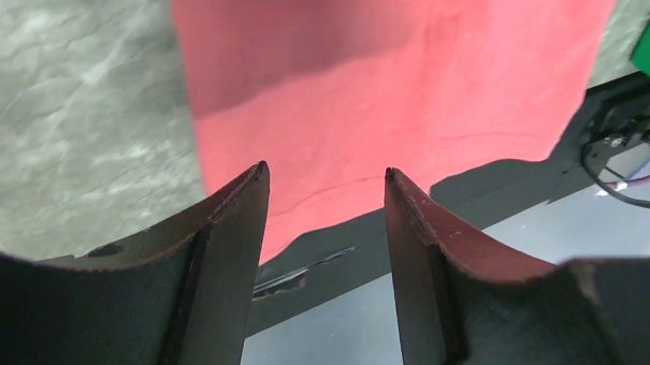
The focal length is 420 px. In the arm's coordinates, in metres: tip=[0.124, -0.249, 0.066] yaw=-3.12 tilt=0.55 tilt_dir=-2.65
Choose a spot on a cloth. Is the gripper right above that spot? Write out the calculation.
Cloth: pixel (378, 15)
Spot straight below the gripper: (269, 96)
Offset right in the image ≈ 0.055 m
Offset up in the image ≈ 0.029 m
Image right, in the arm's axes = (cos(yaw), sin(yaw)) = (cos(-3.12), sin(-3.12)) = (-1.000, -0.022)
Image up, in the arm's axes = (-sin(yaw), cos(yaw)) = (0.022, -1.000)
Move = offset right · image right + offset up · image up = 0.055 · (-1.000, -0.022) + 0.029 · (0.022, -1.000) = (-0.054, -0.030) m
Target = tip + move = (0.124, -0.249) + (-0.054, -0.030) = (0.070, -0.279) m
Length of the move = √((-0.054)² + (-0.030)²) = 0.062 m
Lined up (within 0.02 m)? 0.062 ≥ 0.02, so no
